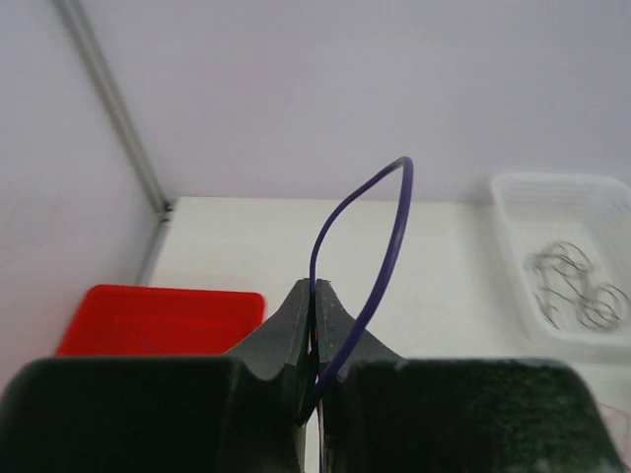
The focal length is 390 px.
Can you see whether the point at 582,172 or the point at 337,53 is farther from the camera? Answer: The point at 582,172
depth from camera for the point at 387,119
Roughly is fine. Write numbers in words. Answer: Sixty-eight centimetres
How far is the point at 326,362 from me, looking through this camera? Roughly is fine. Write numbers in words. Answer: Seven centimetres
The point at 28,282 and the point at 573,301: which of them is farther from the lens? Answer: The point at 573,301
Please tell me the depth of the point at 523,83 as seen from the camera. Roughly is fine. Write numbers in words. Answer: Sixty-one centimetres
